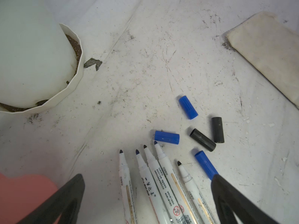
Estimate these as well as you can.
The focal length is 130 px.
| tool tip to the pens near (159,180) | 2.8 in. |
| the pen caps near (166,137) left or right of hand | Right. |
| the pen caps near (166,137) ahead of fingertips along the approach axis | 3.1 in. |
